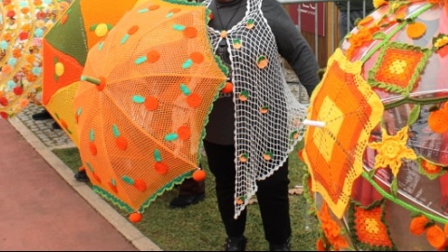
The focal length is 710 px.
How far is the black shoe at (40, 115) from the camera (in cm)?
795.7
